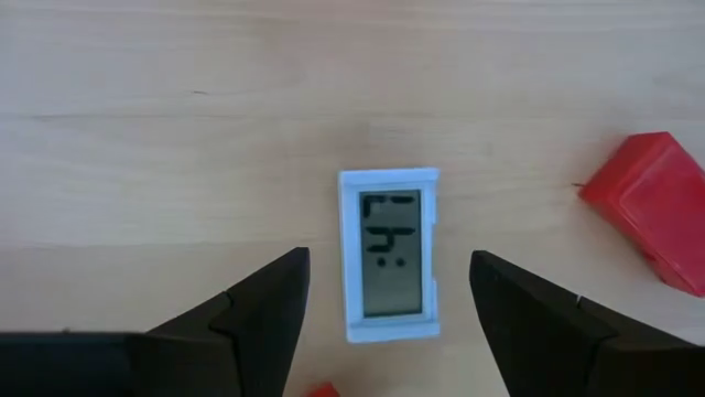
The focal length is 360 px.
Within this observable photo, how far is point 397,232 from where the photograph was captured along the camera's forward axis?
13.0 centimetres

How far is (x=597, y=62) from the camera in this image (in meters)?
0.146

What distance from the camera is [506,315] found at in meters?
0.084

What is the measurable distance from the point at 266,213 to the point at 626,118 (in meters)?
0.155

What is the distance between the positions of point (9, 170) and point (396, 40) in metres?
0.148

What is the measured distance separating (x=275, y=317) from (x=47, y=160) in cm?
11.4

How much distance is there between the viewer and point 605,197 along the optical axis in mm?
137

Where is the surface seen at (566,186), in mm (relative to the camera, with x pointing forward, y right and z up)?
(150, 90, 6)

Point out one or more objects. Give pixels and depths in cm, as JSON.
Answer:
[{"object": "red block", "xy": [650, 210], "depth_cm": 13.8}]

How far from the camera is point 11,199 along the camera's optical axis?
12.7 cm

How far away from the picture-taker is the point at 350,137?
138 mm

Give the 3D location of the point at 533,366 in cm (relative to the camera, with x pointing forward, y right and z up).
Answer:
(7.3, 3.7, -3.4)

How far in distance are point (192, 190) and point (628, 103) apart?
18.1cm

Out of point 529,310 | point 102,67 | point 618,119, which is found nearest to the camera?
point 529,310

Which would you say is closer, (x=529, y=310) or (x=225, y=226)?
(x=529, y=310)

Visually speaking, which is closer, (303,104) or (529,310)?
(529,310)

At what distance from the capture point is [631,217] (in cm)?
13.7

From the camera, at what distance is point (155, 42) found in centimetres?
12.6
